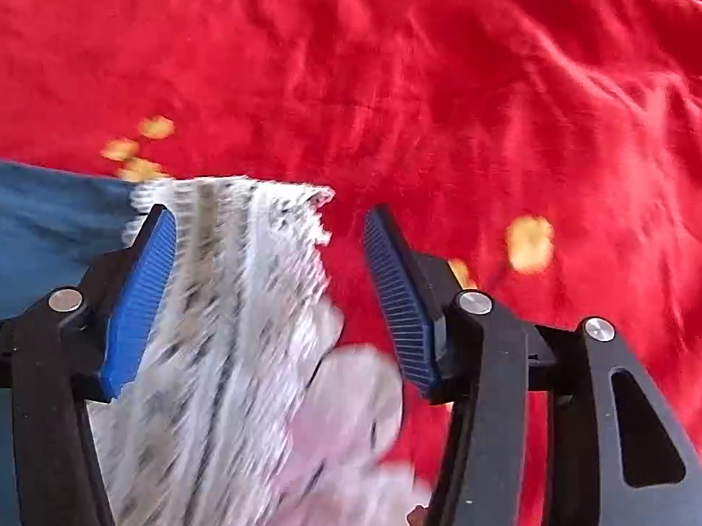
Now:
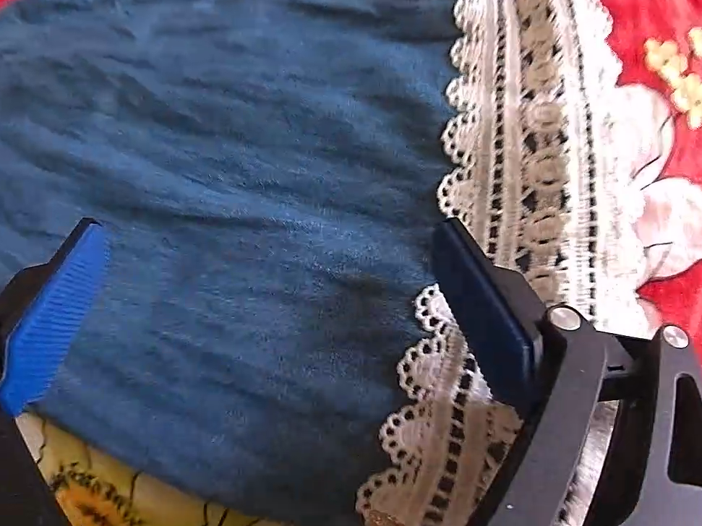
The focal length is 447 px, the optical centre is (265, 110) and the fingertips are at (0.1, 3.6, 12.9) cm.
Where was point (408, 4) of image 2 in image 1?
[95, 224]
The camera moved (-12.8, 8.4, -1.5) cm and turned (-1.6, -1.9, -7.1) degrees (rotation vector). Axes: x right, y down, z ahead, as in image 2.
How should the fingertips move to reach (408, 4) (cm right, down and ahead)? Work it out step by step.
Match in image 1: (95, 224)
Lens distortion: large, but it mostly cancels out here
Corrected for the turn = (95, 224) rotated by (1.6, 1.9, 7.1) degrees = (101, 189)
Parallax in x = 101 - 408 = -307 px
Pixels from centre = 101 - 265 = -164 px
Depth = (focal length * move right - pixels from centre * move ahead) / parallax = (447 * (-12.8) - (-164) * (-1.5)) / (-307) = (-5721.6 - 246) / (-307) = -5967.6 / (-307) = 19.4 cm
Right of the camera: about 6.6 cm
Down from the camera: about -4.8 cm
From the fingertips = (right, down, depth) - fingertips = (6.6, -4.8, 19.4) - (0.1, 3.6, 12.9) = (6.5, -8.4, 6.5) cm
Would the fingertips close on that exact spot? no
